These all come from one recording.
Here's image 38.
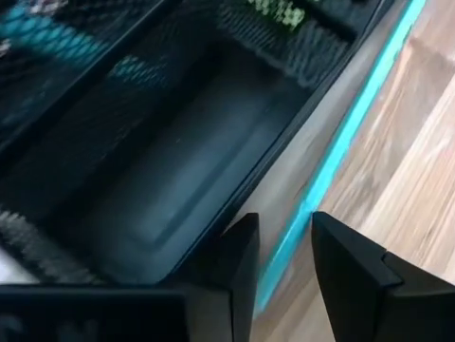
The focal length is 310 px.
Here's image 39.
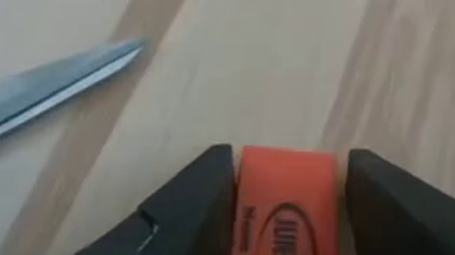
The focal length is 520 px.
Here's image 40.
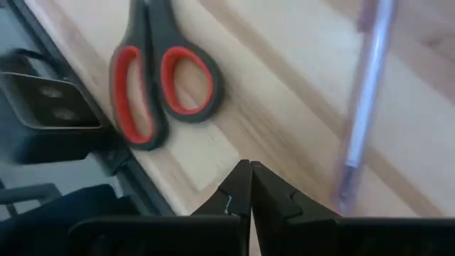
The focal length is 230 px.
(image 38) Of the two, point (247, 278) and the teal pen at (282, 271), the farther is the teal pen at (282, 271).
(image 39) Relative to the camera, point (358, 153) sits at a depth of 9.4 centimeters.
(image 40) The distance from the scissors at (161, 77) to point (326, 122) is 9.4 centimeters.
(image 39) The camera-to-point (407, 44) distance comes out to 9.9 centimeters.
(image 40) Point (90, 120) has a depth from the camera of 14.1 centimeters.
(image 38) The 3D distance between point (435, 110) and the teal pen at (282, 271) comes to 9.3 centimeters.
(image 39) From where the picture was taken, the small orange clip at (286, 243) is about 8.2 centimeters away.
